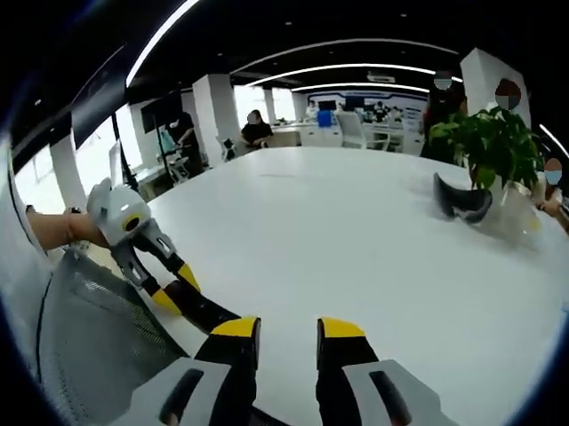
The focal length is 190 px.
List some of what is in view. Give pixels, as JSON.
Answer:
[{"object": "potted plant", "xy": [484, 146]}]

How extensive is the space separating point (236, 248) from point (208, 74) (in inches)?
147.21

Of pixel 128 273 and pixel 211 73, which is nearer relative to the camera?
pixel 128 273

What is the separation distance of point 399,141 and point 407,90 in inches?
136.47

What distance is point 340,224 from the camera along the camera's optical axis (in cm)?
35.4

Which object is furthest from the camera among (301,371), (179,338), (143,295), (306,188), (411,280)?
(306,188)

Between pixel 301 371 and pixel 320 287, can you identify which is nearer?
pixel 301 371

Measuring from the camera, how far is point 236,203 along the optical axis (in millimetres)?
506

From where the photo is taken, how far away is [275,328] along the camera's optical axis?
195 mm

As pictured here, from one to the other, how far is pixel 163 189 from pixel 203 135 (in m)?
1.837

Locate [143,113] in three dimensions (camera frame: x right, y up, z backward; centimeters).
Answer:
(-145.3, 115.8, -122.8)

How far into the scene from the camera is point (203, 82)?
8.137 feet

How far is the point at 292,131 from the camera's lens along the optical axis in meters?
2.667

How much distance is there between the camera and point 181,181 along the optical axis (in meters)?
2.003

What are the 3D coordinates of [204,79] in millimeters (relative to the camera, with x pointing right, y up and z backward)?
(-1528, 2743, -2440)

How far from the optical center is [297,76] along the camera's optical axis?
3948 millimetres

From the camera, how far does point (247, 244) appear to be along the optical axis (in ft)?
1.116

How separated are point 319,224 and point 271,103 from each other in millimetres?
5454
